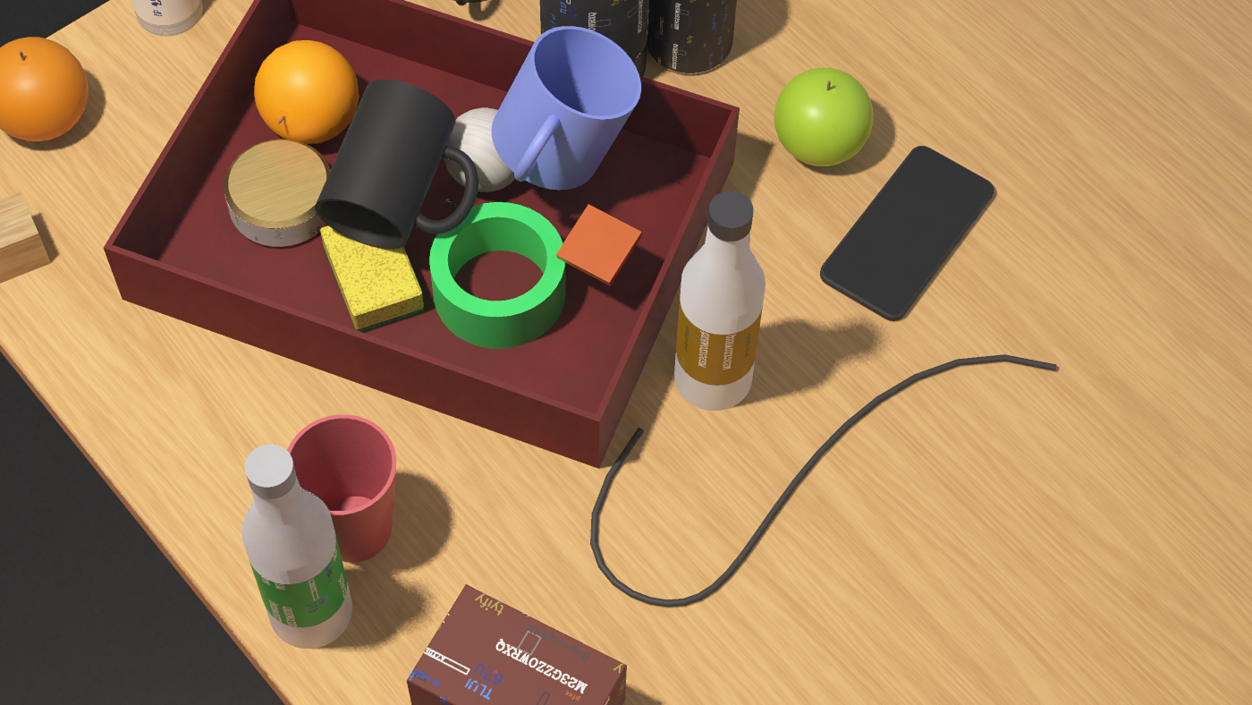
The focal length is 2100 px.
Prompt: Which is nearer to the camera, would you say: pixel <34, 666> or the can at pixel <276, 192>? Reply in plain English.
Response: The can at pixel <276, 192>.

Prompt: Between pixel <949, 163> and the can at pixel <276, 192>, what's the distance? Reply in plain English.
Response: ~1.8 feet

Prompt: Which is the more distant of the bottle at pixel <720, 310> and pixel <949, 163>? Reply in plain English.
Response: Pixel <949, 163> is further away.

